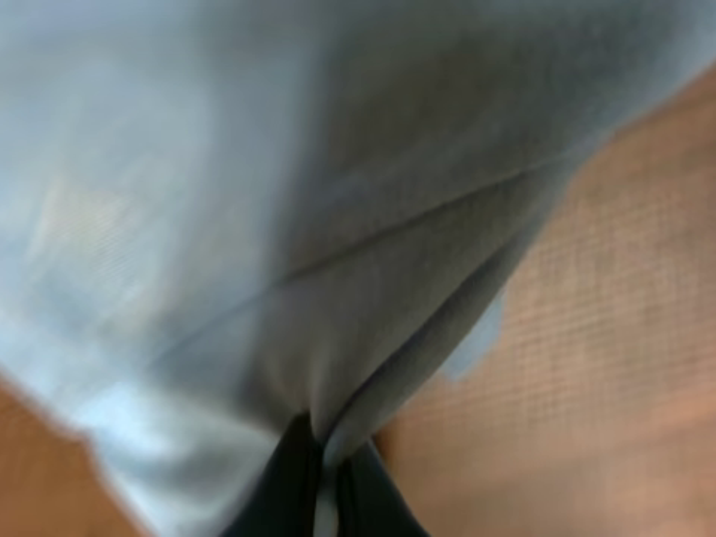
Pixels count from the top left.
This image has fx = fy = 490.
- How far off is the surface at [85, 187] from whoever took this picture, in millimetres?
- Approximately 102 millimetres.
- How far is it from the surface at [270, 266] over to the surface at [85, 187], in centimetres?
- Estimated: 4.4 centimetres.
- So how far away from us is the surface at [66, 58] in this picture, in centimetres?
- Roughly 9.0 centimetres from the viewpoint.
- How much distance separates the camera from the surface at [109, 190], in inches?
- 4.0 inches or so.
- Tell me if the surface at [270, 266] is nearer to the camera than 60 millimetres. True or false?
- False
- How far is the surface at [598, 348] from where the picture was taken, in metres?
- Maybe 0.098 metres.
